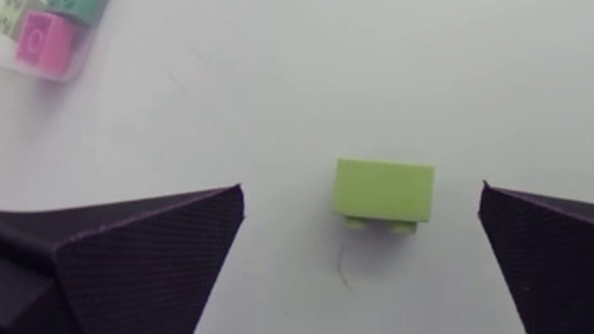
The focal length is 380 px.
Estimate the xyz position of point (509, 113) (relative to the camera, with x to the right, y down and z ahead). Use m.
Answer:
(0.090, -0.020, 0.141)

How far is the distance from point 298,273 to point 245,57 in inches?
3.87

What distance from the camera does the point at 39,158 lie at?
0.192 m

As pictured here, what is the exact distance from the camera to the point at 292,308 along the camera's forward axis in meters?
0.156

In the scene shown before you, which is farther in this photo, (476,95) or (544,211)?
(476,95)

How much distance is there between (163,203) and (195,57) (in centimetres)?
11.1

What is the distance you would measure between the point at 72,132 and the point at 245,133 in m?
0.108

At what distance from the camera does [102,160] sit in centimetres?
18.1

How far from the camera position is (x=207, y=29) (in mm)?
172

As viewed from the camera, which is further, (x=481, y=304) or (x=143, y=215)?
(x=481, y=304)

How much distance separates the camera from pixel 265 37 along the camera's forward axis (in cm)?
16.6

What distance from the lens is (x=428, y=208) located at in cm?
11.8

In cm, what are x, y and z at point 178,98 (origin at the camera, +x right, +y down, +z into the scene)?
(-5.7, -3.0, 17.3)

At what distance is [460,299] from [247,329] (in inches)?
3.66

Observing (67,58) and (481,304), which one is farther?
(67,58)

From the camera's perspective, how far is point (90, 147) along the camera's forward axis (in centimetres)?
18.3

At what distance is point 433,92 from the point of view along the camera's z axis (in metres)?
0.149

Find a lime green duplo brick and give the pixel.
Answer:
(383,191)
